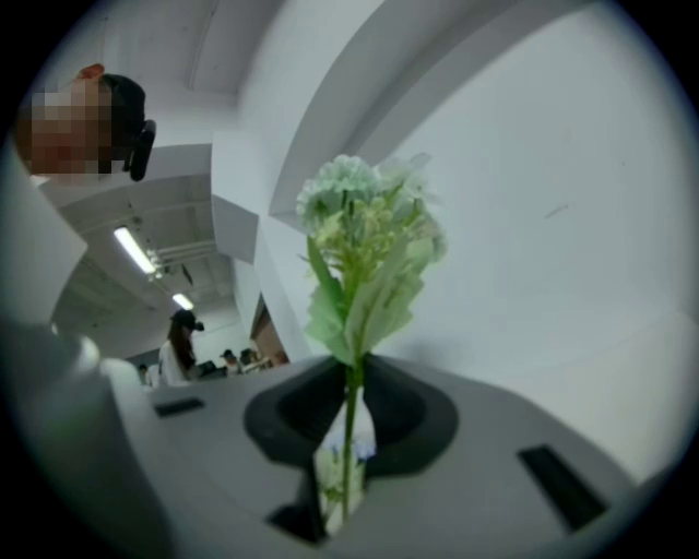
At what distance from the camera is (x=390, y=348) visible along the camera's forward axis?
0.47m

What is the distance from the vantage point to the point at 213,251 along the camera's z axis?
8.032 ft

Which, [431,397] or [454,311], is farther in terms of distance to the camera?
[454,311]

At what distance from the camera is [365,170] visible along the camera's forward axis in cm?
10.8

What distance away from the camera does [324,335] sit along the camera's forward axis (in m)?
0.10

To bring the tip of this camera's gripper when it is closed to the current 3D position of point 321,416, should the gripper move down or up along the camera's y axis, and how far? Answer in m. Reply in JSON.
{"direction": "down", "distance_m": 0.025}

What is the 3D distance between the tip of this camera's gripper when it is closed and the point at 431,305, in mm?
311

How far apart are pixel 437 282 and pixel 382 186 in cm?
28.8

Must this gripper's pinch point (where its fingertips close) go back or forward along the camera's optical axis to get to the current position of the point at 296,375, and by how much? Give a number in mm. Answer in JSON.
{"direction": "back", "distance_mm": 38}

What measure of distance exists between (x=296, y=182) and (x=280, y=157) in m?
0.10

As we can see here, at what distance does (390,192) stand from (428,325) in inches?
14.03

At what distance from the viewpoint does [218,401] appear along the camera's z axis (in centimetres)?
3.8

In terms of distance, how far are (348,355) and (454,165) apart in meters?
0.35

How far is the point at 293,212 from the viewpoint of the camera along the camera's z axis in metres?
0.60

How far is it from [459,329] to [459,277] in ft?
0.38

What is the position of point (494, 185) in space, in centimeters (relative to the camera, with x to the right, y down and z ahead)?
(24.5, -15.1, 20.7)

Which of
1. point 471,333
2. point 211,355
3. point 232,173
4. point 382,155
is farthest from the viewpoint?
point 211,355

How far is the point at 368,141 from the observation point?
359 mm

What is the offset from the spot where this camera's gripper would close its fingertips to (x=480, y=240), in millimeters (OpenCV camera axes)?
(242, -112, 144)

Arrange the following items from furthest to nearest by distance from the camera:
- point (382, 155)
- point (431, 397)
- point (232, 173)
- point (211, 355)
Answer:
point (211, 355) → point (232, 173) → point (382, 155) → point (431, 397)

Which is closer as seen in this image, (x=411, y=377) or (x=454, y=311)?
(x=411, y=377)

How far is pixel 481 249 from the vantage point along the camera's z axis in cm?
25.2

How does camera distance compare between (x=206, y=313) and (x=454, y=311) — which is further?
(x=206, y=313)

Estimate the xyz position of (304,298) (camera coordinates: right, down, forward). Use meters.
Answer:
(-0.144, 0.078, 0.491)

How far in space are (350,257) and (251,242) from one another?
0.72 metres

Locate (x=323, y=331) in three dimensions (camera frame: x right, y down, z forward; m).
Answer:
(-0.018, 0.038, 0.102)

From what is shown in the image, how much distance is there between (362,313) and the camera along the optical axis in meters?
0.10
